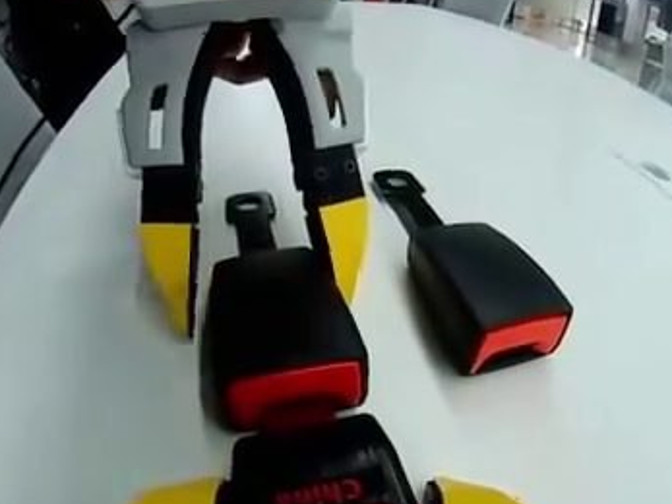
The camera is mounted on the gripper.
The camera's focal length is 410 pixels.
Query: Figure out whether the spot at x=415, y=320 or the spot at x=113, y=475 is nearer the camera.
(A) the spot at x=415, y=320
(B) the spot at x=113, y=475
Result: (B)
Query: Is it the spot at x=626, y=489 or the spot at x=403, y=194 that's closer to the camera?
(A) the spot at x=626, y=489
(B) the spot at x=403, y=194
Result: (A)
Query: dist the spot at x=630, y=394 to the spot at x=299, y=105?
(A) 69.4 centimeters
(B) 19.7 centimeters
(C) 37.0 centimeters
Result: (B)
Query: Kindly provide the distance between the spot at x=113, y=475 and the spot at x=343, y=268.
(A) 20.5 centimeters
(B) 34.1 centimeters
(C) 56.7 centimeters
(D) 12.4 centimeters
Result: (D)
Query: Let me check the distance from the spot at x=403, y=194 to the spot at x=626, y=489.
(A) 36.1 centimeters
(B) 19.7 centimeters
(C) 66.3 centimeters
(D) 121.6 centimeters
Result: (B)
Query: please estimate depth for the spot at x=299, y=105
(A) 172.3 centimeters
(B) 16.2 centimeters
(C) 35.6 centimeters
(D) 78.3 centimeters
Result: (B)
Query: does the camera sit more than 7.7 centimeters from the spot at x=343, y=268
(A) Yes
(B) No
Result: (A)
